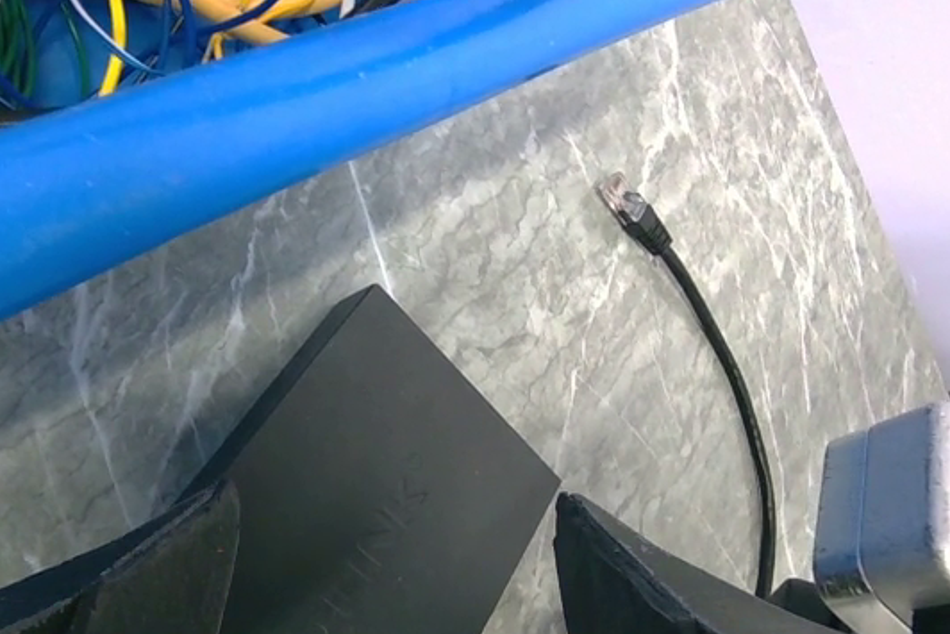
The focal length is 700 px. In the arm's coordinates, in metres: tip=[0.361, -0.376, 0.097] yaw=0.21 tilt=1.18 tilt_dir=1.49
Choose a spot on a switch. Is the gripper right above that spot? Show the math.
Switch: pixel (374, 527)
Where the gripper would land: (289, 517)
Error right in the picture ~ 0.027 m
Error up in the picture ~ -0.001 m
Picture right, in the arm's axes = (cos(yaw), sin(yaw)) = (cos(0.21), sin(0.21)) = (0.978, 0.208)
Picture up, in the arm's axes = (-sin(yaw), cos(yaw)) = (-0.208, 0.978)
Move = error right * picture right + error up * picture up = 0.027 * (0.978, 0.208) + (-0.001) * (-0.208, 0.978) = (0.027, 0.005) m
Goal = tip + move = (0.361, -0.376) + (0.027, 0.005) = (0.388, -0.371) m
Length of the move = sqrt(0.027**2 + 0.005**2) = 0.027 m
Lined up (within 0.02 m)? 0.027 >= 0.02, so no
